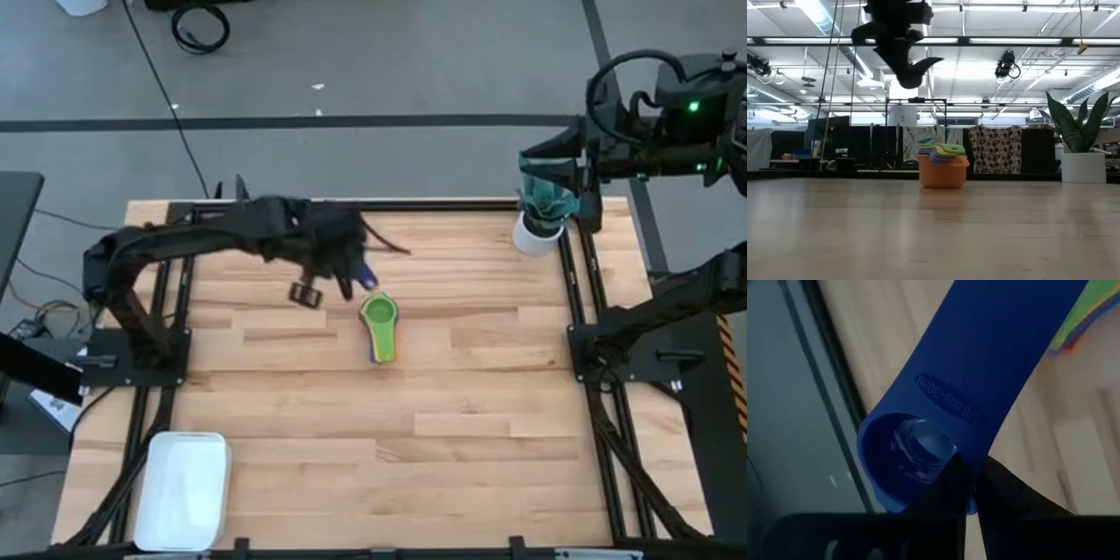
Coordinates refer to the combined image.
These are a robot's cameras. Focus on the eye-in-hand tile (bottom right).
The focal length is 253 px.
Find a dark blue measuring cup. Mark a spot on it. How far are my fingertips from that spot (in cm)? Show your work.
Where the fingertips would meet: pixel (975, 466), depth ≈ 11.0 cm
Dark blue measuring cup: pixel (972, 365), depth ≈ 8.2 cm
Forward = object depth - fingertip depth = 8.2 - 11.0 = -2.8 cm
Right of the fingertips ≈ -0.3 cm
Down from the fingertips ≈ -3.7 cm
Distance = √(forward² + right² + down²) = √((-2.8)² + (-0.3)² + (-3.7)²) = 4.6 cm
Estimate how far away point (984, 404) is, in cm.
8.5
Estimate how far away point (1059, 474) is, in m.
0.293
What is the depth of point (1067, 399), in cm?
27.3
